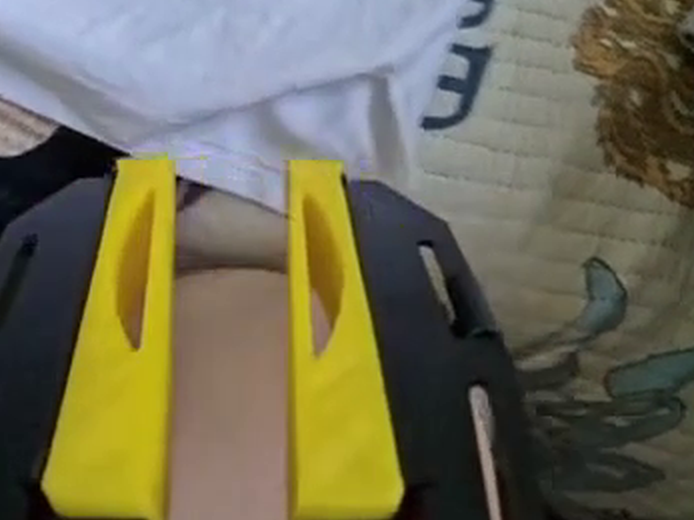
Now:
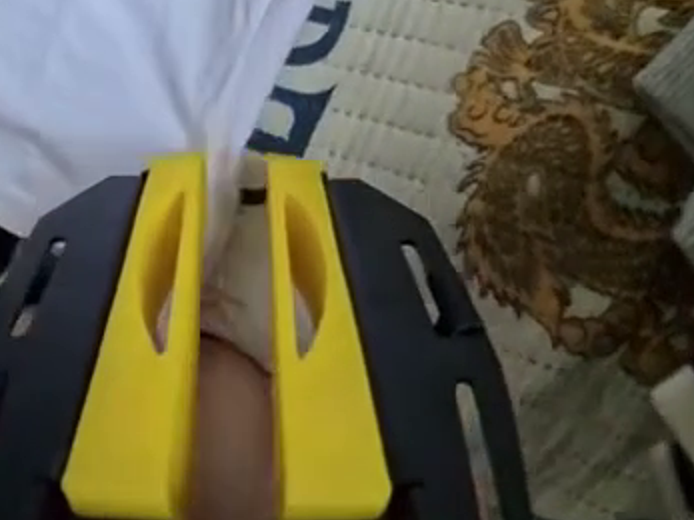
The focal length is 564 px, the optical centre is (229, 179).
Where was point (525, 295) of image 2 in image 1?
[641, 171]
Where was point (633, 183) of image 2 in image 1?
[683, 100]
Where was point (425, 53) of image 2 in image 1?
[549, 23]
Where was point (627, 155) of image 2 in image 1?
[677, 81]
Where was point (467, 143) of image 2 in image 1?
[589, 74]
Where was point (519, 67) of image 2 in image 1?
[607, 30]
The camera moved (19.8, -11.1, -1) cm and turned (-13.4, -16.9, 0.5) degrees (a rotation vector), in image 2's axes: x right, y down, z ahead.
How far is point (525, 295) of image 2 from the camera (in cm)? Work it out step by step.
In image 1: (641, 171)
Lens distortion: too large to triangulate
Depth by eye: about 20.3 cm
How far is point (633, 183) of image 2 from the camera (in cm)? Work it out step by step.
In image 1: (683, 100)
Lens distortion: too large to triangulate
Depth by eye: about 18.2 cm
